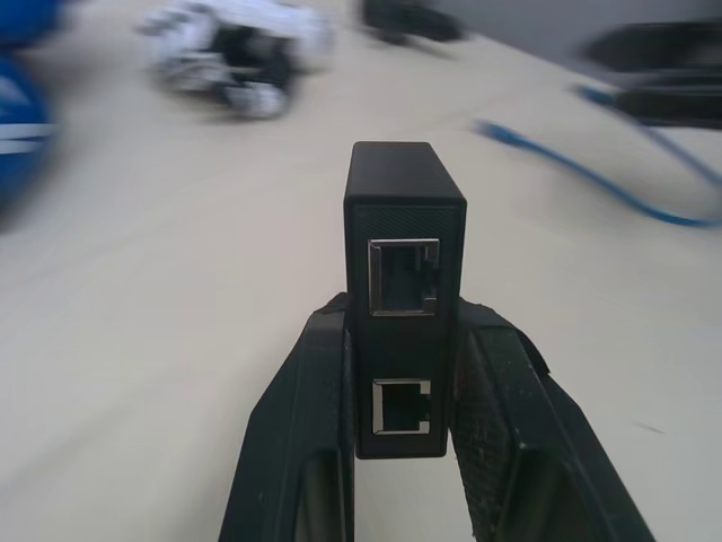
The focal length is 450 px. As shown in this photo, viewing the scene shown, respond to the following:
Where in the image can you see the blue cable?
[582, 171]

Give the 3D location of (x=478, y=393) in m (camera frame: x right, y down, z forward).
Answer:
(0.018, 0.019, 0.068)

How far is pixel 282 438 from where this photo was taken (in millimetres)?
60

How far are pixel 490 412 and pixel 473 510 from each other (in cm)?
2.1

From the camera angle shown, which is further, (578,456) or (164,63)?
(164,63)

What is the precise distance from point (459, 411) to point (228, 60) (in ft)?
1.03

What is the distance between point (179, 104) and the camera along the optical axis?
31.2 centimetres

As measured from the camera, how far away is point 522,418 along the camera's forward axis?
0.199 feet

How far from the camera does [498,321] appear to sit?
77mm

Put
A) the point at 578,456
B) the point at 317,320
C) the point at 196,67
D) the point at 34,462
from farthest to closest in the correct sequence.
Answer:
1. the point at 196,67
2. the point at 34,462
3. the point at 317,320
4. the point at 578,456

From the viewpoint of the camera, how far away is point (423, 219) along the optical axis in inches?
2.96

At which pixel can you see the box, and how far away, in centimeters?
[404, 226], 7.6 centimeters

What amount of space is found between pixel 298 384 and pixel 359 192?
0.03 metres

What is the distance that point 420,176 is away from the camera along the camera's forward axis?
85 millimetres

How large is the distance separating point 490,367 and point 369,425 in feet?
0.10

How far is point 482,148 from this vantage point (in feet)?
1.13

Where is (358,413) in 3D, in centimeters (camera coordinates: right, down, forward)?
(-0.1, 2.8, 8.7)

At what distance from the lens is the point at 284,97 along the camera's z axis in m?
0.34

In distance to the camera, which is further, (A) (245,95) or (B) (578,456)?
(A) (245,95)
